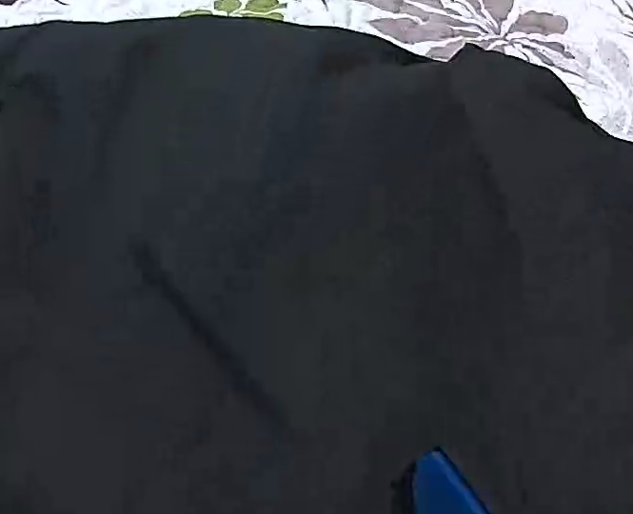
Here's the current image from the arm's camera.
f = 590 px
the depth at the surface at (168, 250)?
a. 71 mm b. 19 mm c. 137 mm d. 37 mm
c
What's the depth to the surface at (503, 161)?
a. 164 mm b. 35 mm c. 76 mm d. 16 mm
a
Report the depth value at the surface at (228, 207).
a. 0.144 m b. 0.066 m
a
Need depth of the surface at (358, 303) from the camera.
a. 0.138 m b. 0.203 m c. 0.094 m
a
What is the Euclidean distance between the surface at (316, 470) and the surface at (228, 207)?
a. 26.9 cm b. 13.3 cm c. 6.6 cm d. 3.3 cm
c
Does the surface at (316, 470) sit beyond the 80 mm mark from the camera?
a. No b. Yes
b
